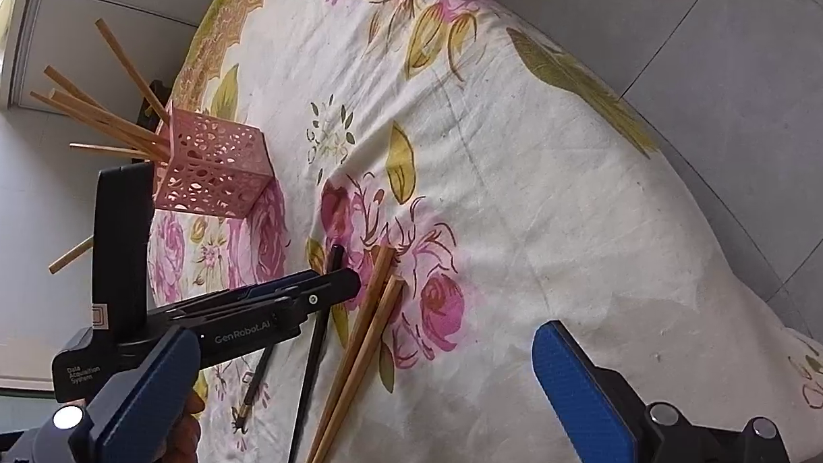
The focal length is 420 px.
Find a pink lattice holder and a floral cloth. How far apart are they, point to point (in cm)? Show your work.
Pink lattice holder: pixel (218, 171), depth ≈ 34.7 cm
Floral cloth: pixel (425, 125), depth ≈ 24.2 cm
Difference in the image plane ≈ 16.4 cm
Depth difference = 34.7 - 24.2 = 10.5 cm
Straight-line distance = sqrt(difference in the image plane^2 + depth difference^2) = sqrt(16.4^2 + 10.5^2) = 19.5 cm
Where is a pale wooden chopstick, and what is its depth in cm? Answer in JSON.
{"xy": [102, 27], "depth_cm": 27.6}
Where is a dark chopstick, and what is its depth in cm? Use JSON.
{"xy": [338, 250], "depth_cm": 28.9}
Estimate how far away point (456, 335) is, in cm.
21.0
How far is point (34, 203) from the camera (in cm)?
79.6
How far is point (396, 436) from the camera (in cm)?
22.9
